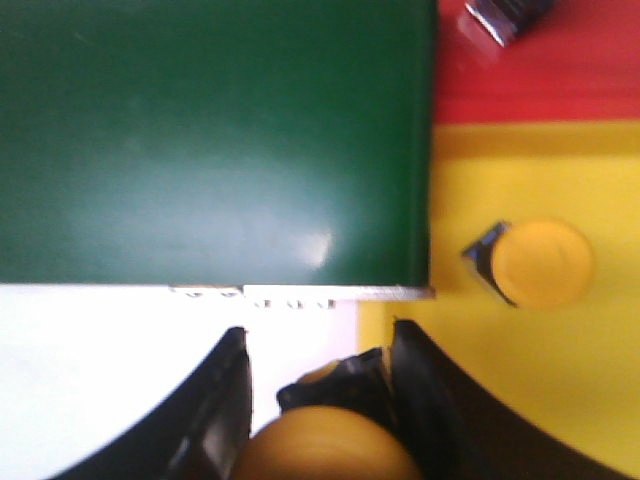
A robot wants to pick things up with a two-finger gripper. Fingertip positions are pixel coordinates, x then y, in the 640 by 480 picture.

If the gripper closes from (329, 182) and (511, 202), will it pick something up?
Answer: No

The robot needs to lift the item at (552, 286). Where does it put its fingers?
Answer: [[519, 199], [525, 328]]

